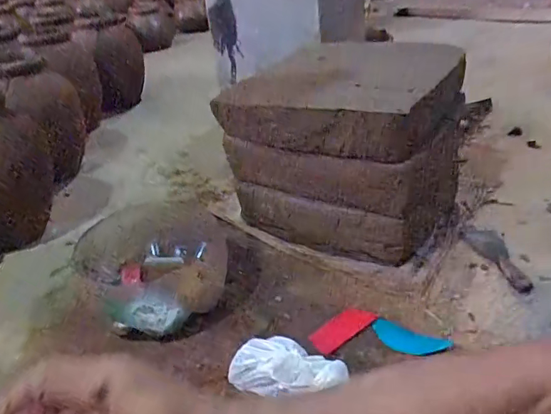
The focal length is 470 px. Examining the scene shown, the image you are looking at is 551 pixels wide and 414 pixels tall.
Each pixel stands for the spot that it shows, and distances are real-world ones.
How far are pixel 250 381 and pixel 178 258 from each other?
33.2cm

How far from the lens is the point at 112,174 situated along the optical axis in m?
1.294

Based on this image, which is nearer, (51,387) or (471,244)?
(51,387)

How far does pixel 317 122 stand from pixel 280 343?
13.21 inches

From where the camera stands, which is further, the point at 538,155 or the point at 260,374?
the point at 538,155

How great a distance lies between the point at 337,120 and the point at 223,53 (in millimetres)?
898

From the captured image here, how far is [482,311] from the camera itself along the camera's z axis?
0.738m

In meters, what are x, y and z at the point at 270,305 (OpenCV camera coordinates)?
(-0.009, 0.165, 0.794)

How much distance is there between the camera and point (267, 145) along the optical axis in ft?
2.712

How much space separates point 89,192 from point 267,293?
0.721 m

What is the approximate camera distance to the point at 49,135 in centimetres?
126.3

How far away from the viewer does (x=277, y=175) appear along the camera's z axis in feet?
2.847

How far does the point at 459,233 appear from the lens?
894 mm

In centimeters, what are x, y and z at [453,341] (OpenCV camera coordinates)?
(25.8, 19.5, 68.8)

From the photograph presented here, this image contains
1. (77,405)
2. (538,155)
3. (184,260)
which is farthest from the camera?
(538,155)

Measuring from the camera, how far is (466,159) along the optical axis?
3.646ft

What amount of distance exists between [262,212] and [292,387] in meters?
0.421

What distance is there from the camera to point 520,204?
977mm

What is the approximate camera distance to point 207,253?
0.893m

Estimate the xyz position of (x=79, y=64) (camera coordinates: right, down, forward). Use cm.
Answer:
(-63.6, -46.2, 153.5)

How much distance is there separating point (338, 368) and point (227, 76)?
4.000 feet

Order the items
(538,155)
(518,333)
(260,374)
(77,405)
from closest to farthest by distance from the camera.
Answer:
(77,405), (260,374), (518,333), (538,155)

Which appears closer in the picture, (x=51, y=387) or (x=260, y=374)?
(x=51, y=387)
